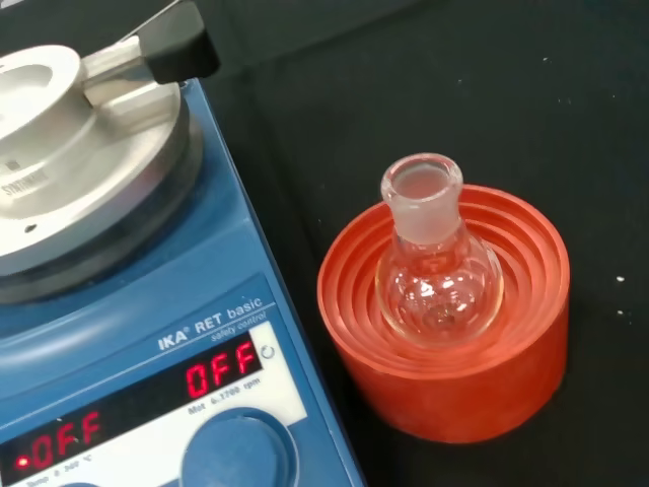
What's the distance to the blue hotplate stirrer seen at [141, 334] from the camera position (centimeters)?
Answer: Approximately 24.1 cm.
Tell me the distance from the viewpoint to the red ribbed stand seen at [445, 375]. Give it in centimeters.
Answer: Approximately 20.5 cm.
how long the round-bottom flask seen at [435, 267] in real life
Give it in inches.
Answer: Approximately 2.8 in.
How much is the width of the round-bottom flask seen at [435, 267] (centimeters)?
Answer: Approximately 3.9 cm.
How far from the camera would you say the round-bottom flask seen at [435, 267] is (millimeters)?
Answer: Approximately 222 mm.
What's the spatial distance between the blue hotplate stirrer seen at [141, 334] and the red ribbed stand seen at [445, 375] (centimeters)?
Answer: Approximately 11.7 cm.
